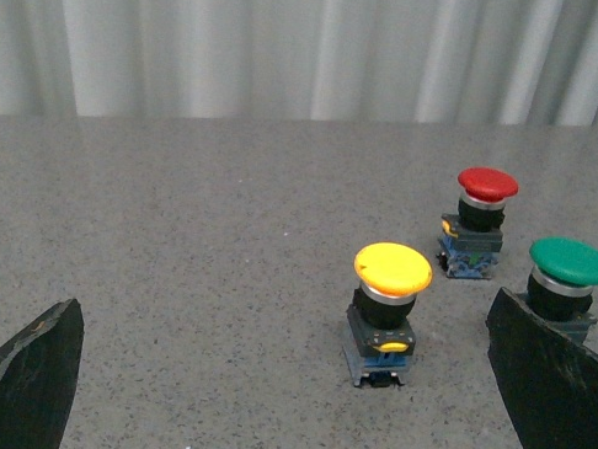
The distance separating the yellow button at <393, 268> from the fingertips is 0.165 meters.
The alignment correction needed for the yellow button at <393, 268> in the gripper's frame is 0.073 meters to the right and 0.082 meters down.
